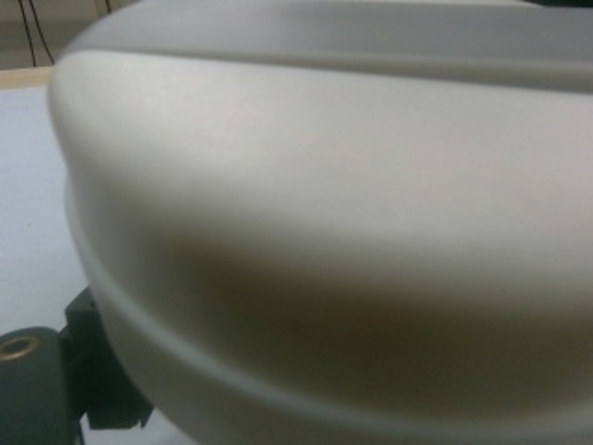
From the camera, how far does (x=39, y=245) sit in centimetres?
18.1

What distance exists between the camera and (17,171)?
0.726 feet

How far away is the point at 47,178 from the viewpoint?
219 mm

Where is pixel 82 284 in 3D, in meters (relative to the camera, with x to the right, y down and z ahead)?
(-0.089, 0.026, 0.168)

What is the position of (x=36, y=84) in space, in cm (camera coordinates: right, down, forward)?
(-21.9, -11.6, 34.0)

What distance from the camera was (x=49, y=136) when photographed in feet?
0.821

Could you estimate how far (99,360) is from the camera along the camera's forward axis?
54mm

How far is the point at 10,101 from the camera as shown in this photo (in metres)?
0.281

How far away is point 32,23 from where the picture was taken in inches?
44.88

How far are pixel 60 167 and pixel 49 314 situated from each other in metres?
0.105

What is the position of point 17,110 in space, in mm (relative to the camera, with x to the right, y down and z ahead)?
(-187, -75, 271)

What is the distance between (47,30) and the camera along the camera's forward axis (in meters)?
1.177

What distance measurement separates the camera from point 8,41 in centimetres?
113.4
